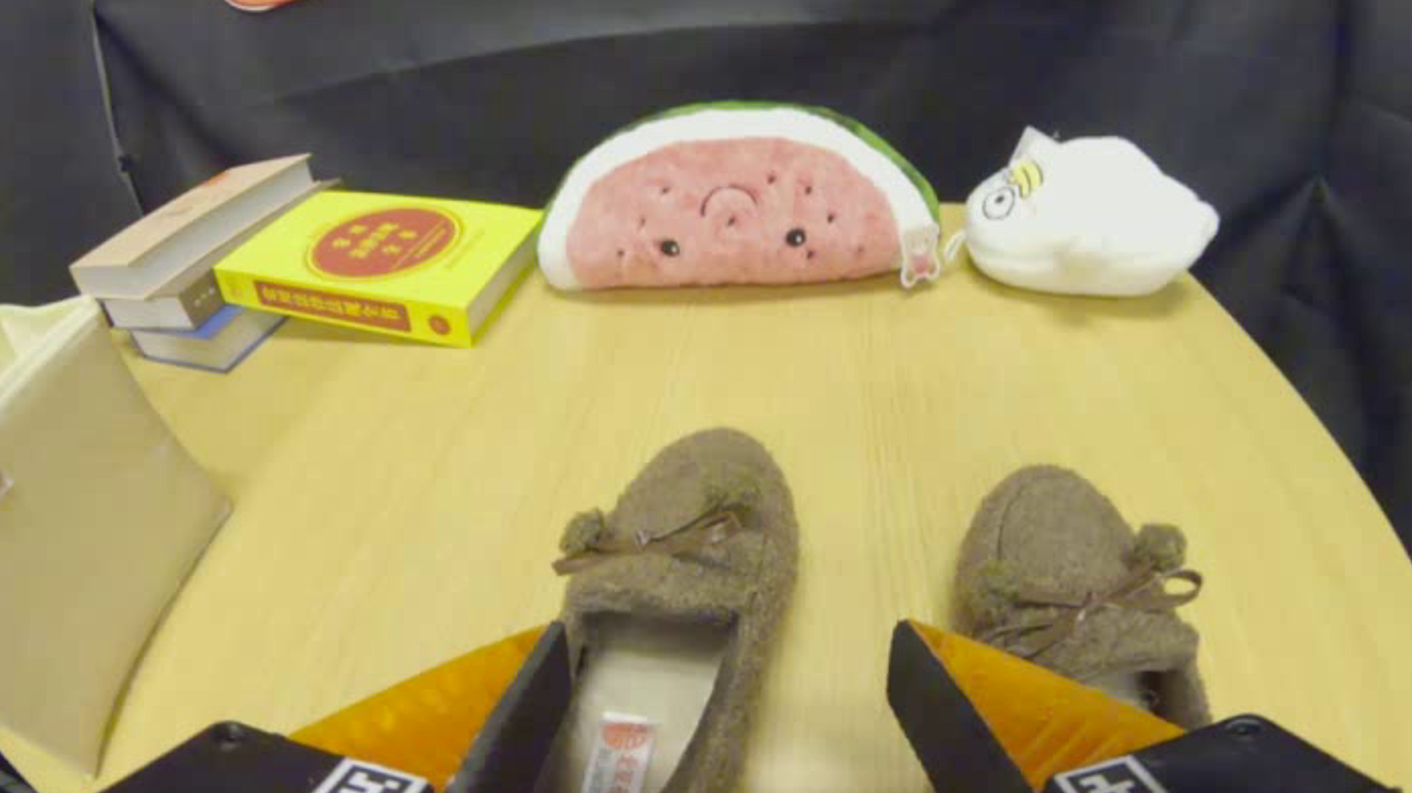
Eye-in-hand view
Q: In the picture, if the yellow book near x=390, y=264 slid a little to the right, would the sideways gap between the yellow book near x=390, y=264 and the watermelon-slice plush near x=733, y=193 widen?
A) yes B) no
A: B) no
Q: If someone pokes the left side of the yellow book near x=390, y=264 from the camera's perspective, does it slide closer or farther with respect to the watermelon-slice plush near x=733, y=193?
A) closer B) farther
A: A) closer
